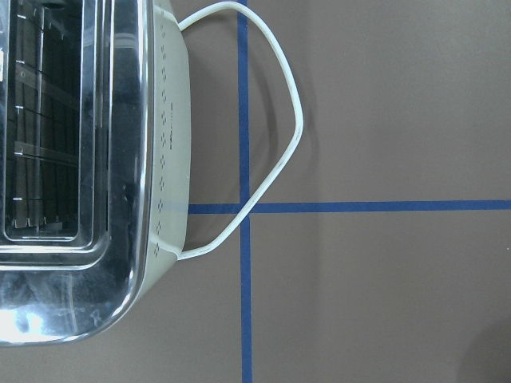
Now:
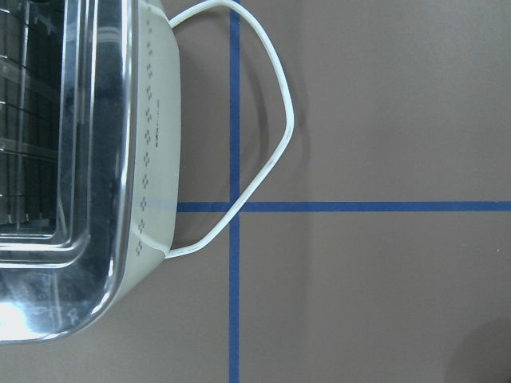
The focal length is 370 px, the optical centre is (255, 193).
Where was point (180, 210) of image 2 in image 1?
[191, 212]
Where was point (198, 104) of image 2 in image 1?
[207, 107]
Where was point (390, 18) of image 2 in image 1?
[397, 19]
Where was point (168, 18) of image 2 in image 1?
[178, 22]
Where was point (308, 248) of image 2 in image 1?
[318, 248]
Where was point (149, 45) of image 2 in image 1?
[163, 49]
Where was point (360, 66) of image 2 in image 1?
[367, 67]
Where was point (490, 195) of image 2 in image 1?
[498, 193]
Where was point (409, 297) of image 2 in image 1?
[419, 295]
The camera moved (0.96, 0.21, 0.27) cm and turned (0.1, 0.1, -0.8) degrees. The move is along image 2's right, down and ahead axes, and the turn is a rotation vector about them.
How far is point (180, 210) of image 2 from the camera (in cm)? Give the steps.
Same point in image 1: (191, 212)
Lens distortion: small
With the camera's turn undone = (191, 212) rotated by (-0.1, -0.1, 0.8) degrees = (190, 212)
Parallax in x = 190 - 180 = 10 px
Pixels from centre = 190 - 255 = -65 px
Depth = (focal length * move right - pixels from centre * move ahead) / parallax = (370 * 0.96 - (-65) * 0.27) / 10 = (355.2 - (-17.55)) / 10 = 372.75 / 10 = 37.3 cm
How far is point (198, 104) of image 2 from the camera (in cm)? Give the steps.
Same point in image 1: (207, 107)
Lens distortion: small
With the camera's turn undone = (207, 107) rotated by (-0.1, -0.1, 0.8) degrees = (208, 107)
Parallax in x = 208 - 198 = 10 px
Pixels from centre = 208 - 255 = -47 px
Depth = (focal length * move right - pixels from centre * move ahead) / parallax = (370 * 0.96 - (-47) * 0.27) / 10 = (355.2 - (-12.69)) / 10 = 367.89 / 10 = 36.8 cm
